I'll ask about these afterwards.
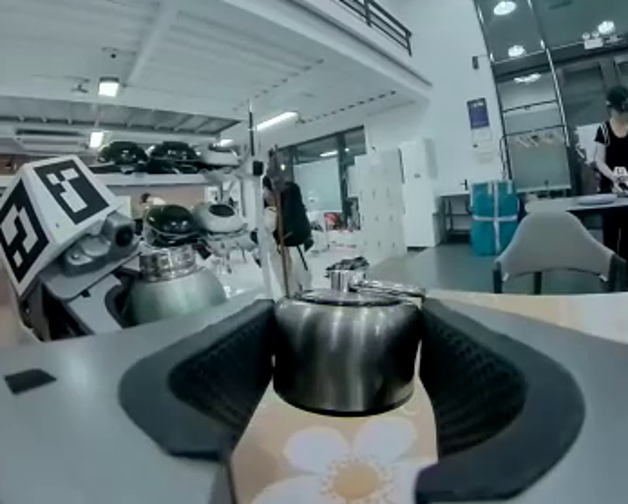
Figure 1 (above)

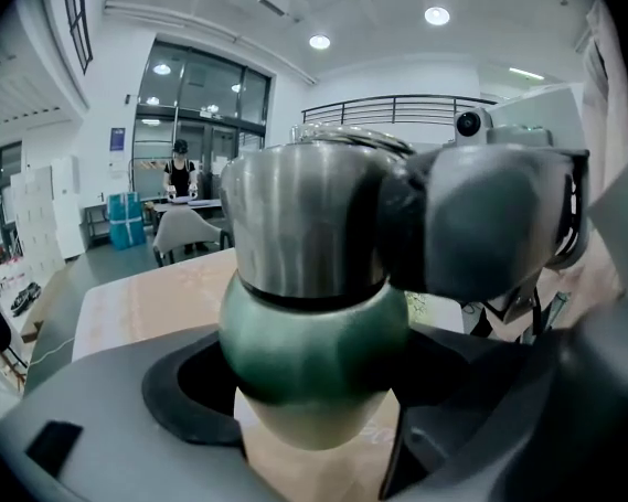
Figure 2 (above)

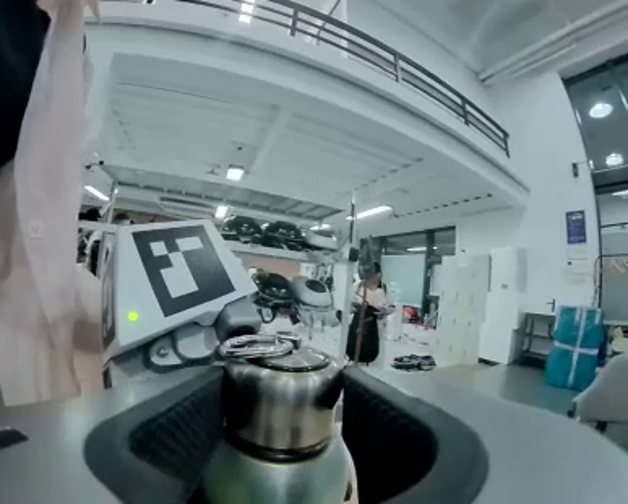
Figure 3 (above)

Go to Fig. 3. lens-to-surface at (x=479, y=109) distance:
3.15 meters.
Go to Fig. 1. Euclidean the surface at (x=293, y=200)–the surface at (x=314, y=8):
1.79 meters.
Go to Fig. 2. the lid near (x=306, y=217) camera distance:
0.07 meters.
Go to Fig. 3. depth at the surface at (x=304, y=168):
3.65 meters.
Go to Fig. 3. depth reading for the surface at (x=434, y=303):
4.87 meters.
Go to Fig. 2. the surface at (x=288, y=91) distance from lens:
4.04 meters.
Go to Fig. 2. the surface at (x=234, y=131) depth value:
3.69 meters.
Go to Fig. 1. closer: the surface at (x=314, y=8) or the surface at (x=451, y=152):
The surface at (x=314, y=8).
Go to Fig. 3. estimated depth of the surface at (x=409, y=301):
5.33 meters.
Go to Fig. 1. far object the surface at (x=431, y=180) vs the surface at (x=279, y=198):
The surface at (x=431, y=180).
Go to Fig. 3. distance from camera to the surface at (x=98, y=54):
1.08 meters.
